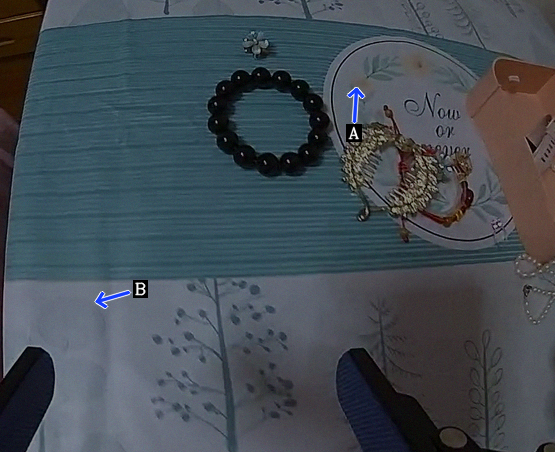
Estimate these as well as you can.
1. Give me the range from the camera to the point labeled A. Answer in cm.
31 cm
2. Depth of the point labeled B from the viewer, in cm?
22 cm
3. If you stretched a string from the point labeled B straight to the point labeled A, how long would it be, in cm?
25 cm
